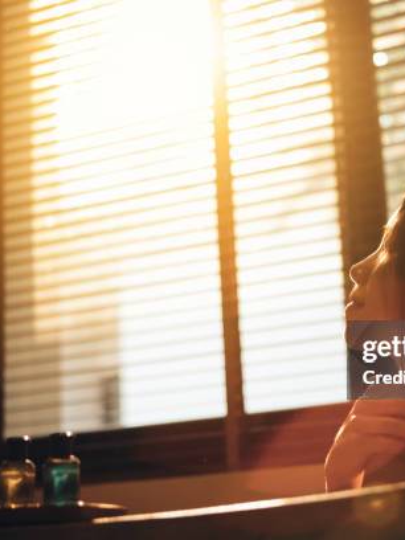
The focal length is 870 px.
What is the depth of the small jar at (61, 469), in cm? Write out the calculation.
Opposite edges: (61, 432), (61, 505)
Actual size ≈ 12.3 cm
Size in pixels = 505 − 432 = 73 px
Depth = focal length × actual size / size in pixels = 870 × 12.3 / 73 = 146.6 cm
